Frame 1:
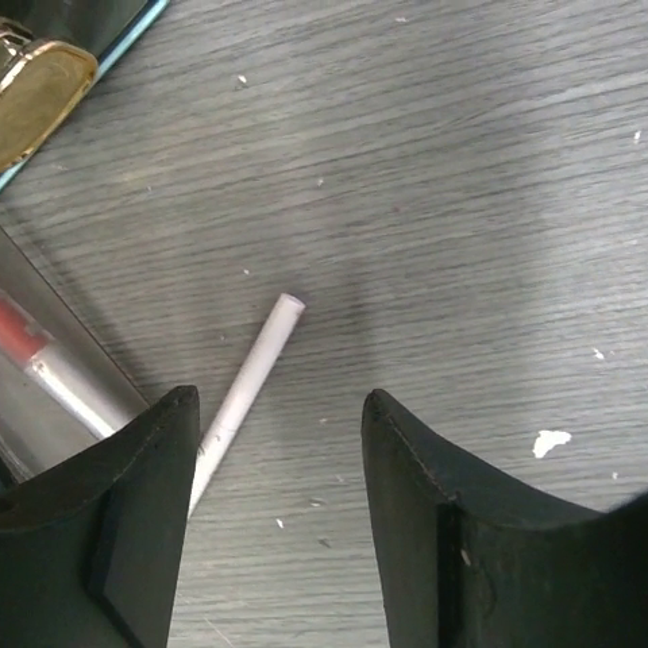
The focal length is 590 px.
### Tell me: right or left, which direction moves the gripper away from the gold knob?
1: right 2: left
1

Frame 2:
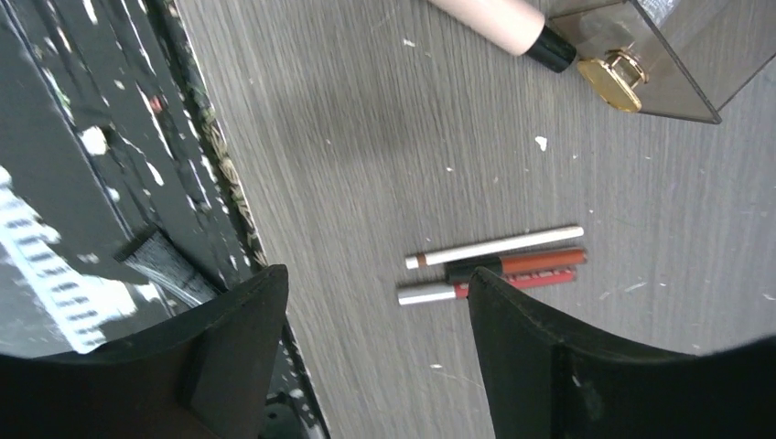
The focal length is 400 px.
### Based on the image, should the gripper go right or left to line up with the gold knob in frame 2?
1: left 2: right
2

